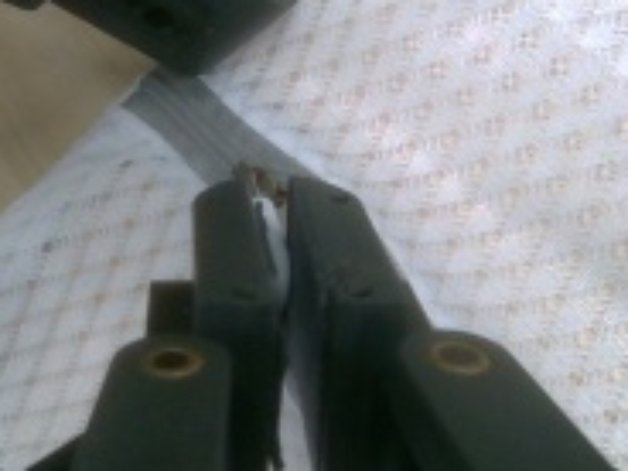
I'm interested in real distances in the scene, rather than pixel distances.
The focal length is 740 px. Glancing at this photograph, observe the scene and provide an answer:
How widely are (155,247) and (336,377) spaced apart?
0.234ft

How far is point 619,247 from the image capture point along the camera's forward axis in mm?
128

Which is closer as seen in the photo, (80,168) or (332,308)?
(332,308)

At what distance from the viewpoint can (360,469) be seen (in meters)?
0.078

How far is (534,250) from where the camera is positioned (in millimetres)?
131

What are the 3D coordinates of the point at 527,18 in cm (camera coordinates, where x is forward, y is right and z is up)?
(13.6, 3.7, 3.9)

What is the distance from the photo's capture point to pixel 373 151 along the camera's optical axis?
0.451 ft

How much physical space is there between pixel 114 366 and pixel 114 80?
3.79 inches

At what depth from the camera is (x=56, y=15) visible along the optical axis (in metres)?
0.154

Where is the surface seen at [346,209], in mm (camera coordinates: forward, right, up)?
(92, 4, 3)

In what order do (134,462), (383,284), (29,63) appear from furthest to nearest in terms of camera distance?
1. (29,63)
2. (383,284)
3. (134,462)

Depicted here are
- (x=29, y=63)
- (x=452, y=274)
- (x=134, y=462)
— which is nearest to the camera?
(x=134, y=462)

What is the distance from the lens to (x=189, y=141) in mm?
141

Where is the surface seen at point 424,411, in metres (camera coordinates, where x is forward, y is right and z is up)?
(0.066, 0.009, -0.015)

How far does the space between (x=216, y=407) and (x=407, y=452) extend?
0.019 meters

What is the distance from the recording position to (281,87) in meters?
0.141

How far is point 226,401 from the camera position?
0.210ft

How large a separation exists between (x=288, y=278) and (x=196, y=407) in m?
0.031

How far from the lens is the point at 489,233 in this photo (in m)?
0.132

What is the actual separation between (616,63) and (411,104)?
0.034 m

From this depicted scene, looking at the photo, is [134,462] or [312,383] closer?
[134,462]

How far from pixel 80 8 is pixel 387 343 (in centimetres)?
7.5
